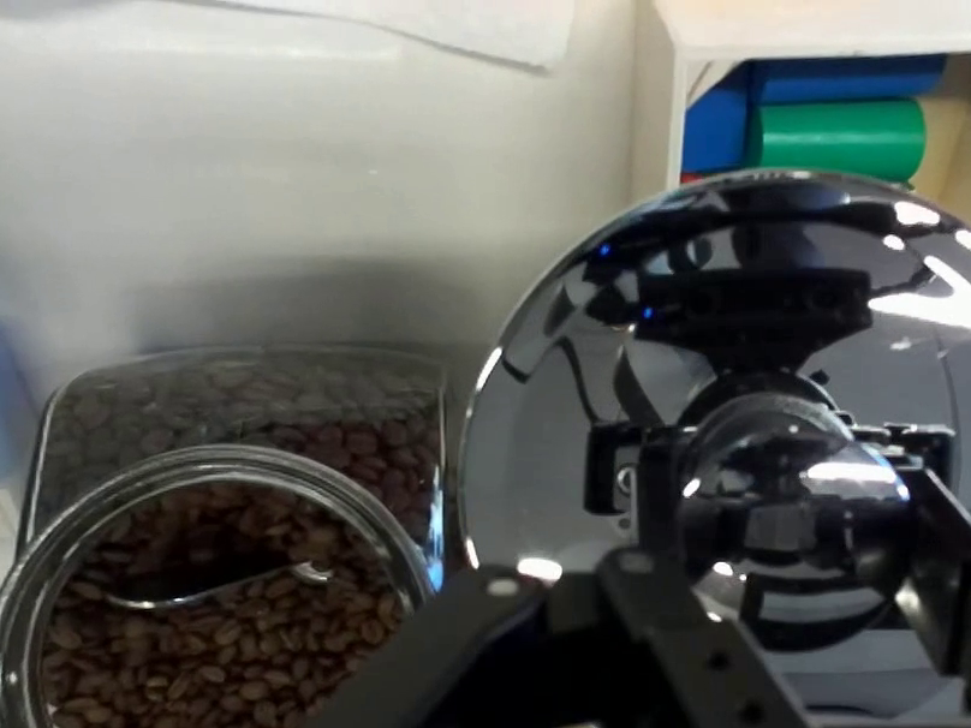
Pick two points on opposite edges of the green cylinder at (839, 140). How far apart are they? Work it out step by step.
Physical size: about 6.3 cm
Opposite edges: (748, 140), (925, 140)
Size in the image = 925 - 748 = 177 px
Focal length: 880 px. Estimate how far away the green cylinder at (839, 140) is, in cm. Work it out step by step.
Distance = focal length * physical size / size in the image = 880 * 6.3 / 177 = 31.3 cm
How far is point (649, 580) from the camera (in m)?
0.12
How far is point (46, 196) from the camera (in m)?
0.31
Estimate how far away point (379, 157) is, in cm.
31.4
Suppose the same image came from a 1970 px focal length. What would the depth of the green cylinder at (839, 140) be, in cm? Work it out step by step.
Distance = focal length * physical size / size in the image = 1970 * 6.3 / 177 = 70.1 cm
